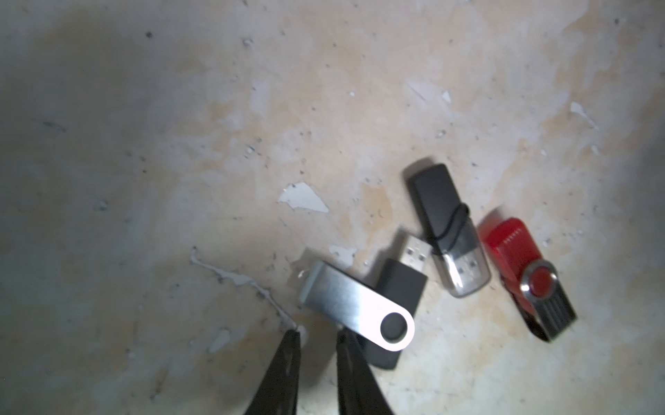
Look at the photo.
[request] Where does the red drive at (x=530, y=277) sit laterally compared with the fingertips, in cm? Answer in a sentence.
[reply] The lateral offset of the red drive at (x=530, y=277) from the gripper fingertips is 8.8 cm to the right.
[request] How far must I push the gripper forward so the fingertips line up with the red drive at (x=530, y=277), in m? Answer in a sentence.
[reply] The fingertips would draw level with the red drive at (x=530, y=277) after a forward move of 0.013 m.
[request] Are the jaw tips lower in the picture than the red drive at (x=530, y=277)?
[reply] Yes.
